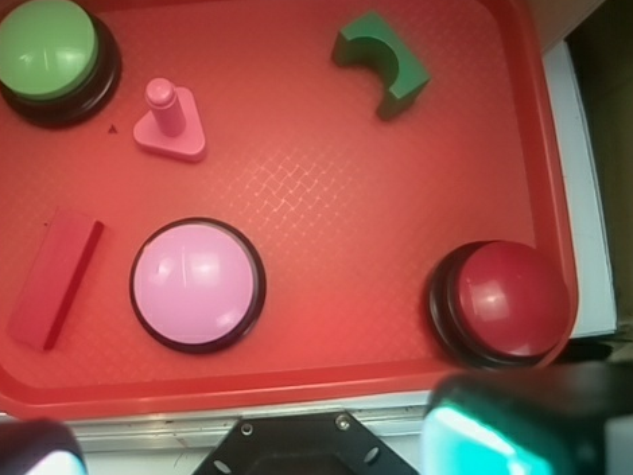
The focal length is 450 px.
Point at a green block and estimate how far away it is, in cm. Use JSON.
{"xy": [367, 42], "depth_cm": 29.5}
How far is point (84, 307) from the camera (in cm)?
29.6
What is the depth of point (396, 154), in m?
0.303
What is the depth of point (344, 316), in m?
0.294
